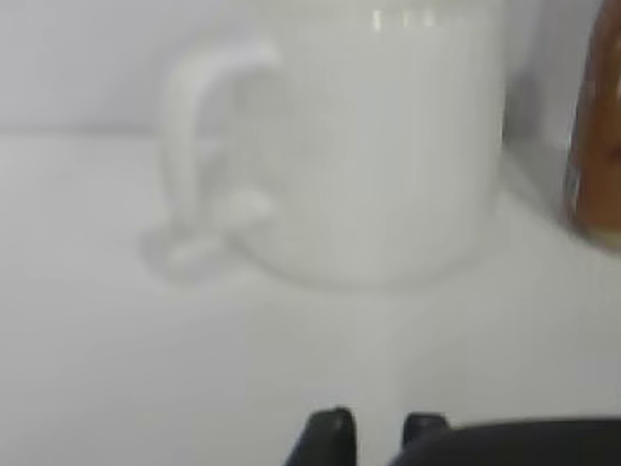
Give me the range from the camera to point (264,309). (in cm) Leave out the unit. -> 24.9
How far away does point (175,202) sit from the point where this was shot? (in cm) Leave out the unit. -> 23.2
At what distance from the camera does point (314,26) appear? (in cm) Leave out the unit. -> 22.1
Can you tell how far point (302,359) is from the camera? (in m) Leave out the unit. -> 0.229
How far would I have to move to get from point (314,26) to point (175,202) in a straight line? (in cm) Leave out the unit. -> 6.0
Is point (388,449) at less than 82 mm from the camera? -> No
